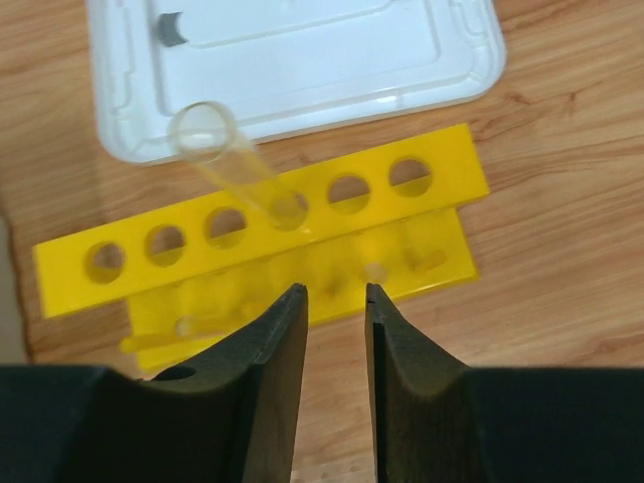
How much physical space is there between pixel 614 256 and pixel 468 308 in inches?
4.15

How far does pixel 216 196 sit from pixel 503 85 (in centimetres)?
22.3

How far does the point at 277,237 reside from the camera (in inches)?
8.50

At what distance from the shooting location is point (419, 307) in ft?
0.946

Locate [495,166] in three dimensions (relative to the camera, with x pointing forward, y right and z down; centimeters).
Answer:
(29.7, 12.3, -5.3)

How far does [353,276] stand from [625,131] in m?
0.219

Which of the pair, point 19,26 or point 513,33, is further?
point 19,26

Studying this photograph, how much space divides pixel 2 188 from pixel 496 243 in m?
0.365

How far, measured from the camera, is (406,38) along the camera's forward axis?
31.7cm

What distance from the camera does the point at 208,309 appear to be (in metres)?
0.295

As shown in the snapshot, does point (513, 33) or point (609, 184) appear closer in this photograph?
point (609, 184)

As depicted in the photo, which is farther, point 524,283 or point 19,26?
point 19,26

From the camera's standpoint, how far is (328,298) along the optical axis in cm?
28.6

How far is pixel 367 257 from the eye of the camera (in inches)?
11.27

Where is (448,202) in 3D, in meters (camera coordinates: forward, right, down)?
(0.208, 0.062, -0.019)

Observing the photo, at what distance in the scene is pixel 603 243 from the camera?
280mm

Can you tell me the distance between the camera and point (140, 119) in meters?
0.329
